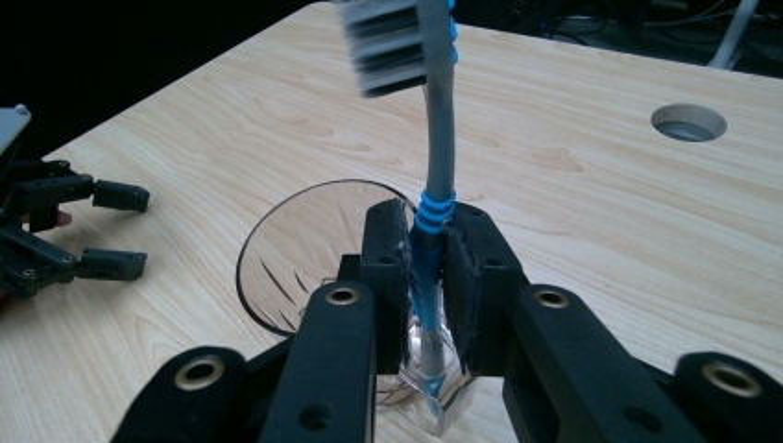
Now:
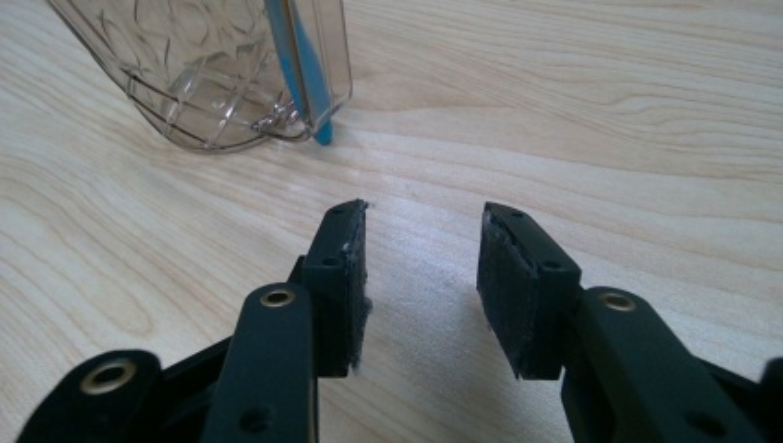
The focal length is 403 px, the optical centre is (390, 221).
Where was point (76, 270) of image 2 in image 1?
out of view
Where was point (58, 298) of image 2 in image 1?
out of view
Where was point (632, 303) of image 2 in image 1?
on the gripper
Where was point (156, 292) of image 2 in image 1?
out of view
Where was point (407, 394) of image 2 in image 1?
out of view
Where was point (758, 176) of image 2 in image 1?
out of view
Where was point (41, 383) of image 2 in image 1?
out of view
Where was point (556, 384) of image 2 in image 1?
on the gripper
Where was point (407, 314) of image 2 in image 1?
out of view
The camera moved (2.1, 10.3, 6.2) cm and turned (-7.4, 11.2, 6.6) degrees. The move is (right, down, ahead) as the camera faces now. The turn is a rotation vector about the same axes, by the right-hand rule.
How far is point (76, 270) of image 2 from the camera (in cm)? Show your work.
Same point in image 1: out of view, so can't triangulate
Estimated depth: about 13.4 cm
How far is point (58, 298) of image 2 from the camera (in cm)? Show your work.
Same point in image 1: out of view, so can't triangulate
Estimated depth: about 12.9 cm
